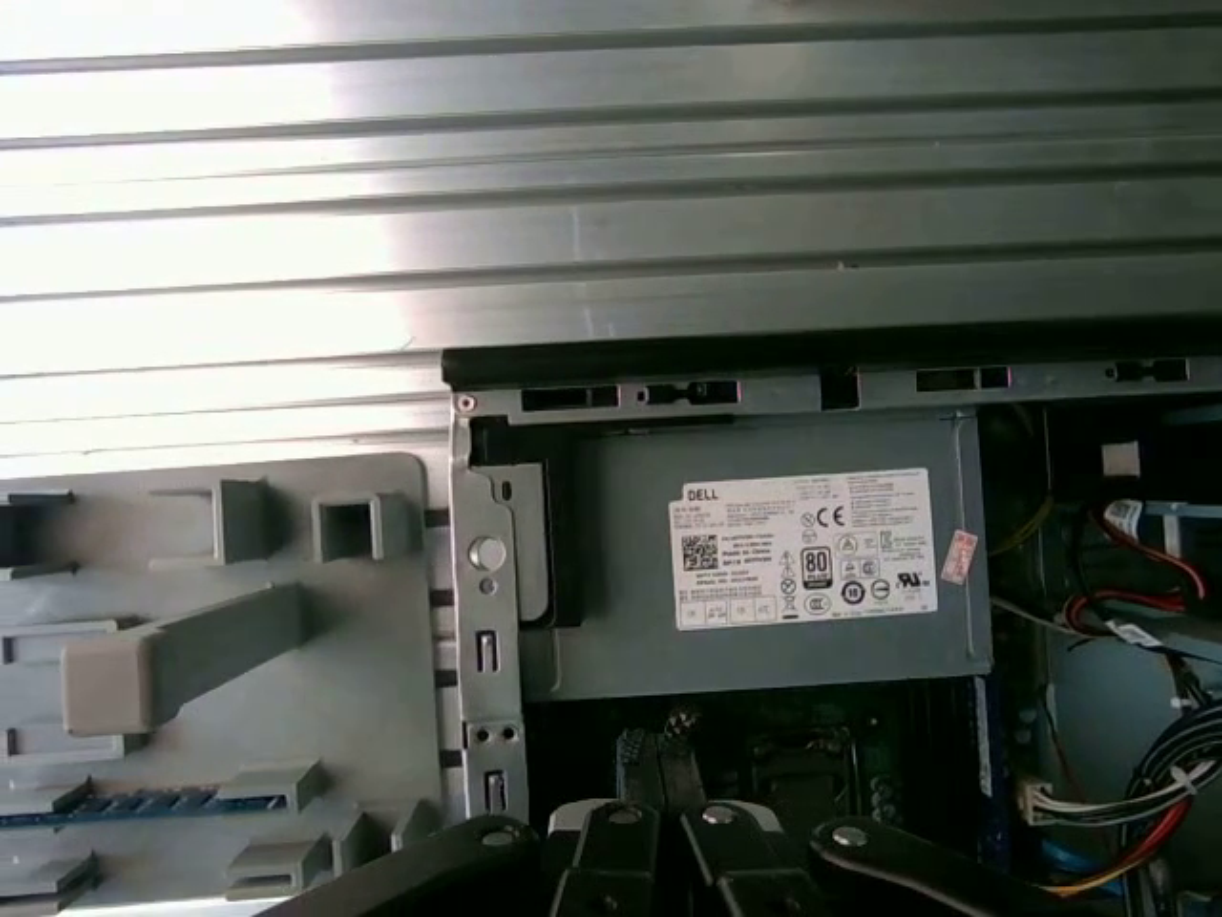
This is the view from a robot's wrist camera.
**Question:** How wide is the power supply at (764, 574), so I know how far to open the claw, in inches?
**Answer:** 3.1 in

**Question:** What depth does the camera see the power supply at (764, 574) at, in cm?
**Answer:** 22.1 cm

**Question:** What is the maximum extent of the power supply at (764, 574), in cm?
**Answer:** 12.1 cm

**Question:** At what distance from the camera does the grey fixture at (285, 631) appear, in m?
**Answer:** 0.350 m

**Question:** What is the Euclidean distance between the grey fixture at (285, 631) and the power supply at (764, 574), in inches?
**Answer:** 9.4 in

